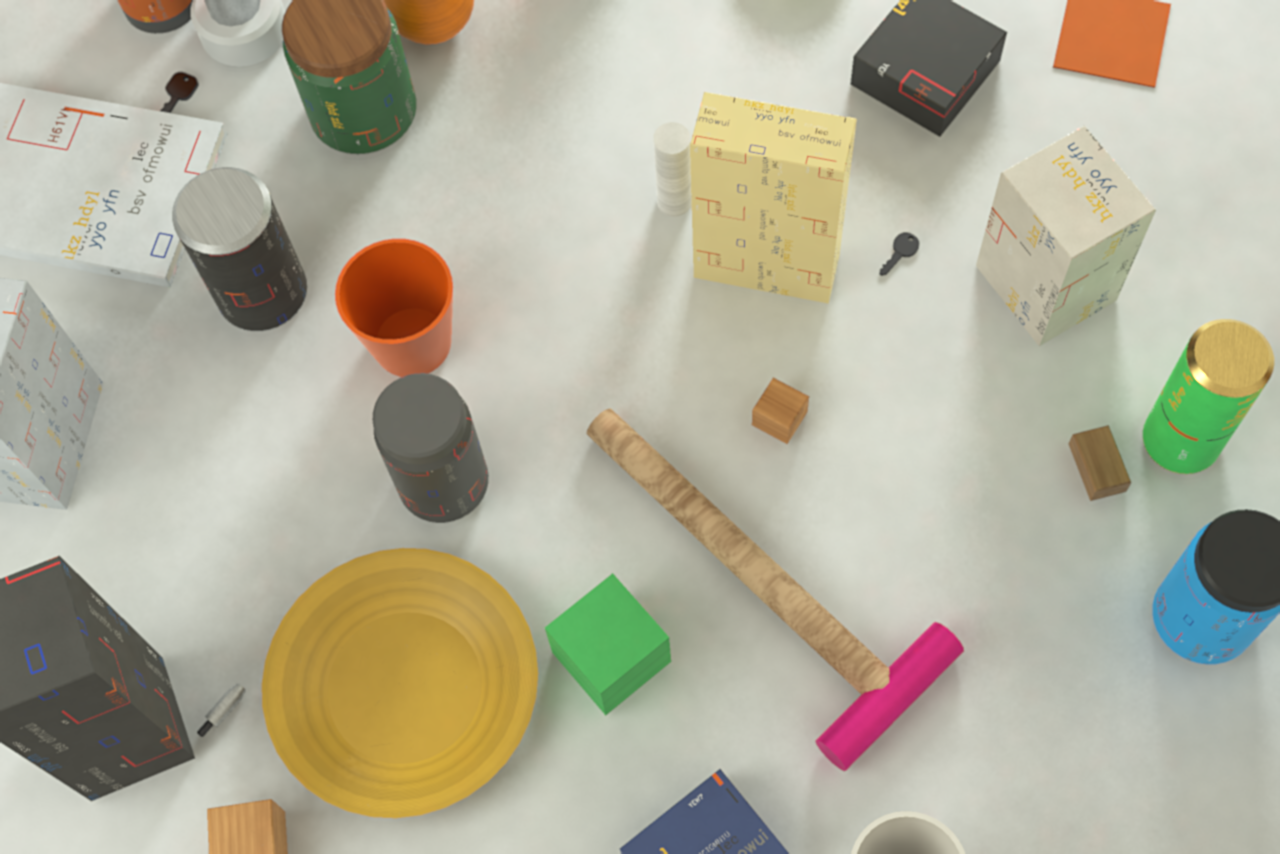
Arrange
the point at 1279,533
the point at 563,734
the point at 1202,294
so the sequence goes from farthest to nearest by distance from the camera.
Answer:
the point at 1202,294
the point at 563,734
the point at 1279,533

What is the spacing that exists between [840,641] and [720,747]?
4.03 inches

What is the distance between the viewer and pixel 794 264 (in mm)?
1235

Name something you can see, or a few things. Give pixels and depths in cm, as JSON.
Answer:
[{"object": "block", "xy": [780, 410], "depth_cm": 121.4}, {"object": "can", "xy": [1207, 395], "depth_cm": 110.3}]

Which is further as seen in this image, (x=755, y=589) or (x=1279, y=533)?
(x=755, y=589)

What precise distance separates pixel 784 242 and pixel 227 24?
0.463 meters

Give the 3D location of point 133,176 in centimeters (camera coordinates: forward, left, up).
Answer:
(132.5, 37.2, 18.4)

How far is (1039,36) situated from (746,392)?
36.9 centimetres

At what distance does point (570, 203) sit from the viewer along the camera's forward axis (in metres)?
1.317

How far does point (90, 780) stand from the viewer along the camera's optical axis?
3.676 feet

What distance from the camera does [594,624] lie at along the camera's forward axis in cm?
113.1

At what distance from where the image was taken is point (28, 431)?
1161 millimetres

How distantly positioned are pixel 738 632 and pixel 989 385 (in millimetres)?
249

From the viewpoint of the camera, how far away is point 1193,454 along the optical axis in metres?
1.179

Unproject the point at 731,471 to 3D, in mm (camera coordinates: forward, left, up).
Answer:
(1228, -62, -30)

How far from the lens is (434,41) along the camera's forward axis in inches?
53.25

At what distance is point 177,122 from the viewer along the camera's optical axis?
1.342 m

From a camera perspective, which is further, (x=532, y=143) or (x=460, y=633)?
(x=532, y=143)
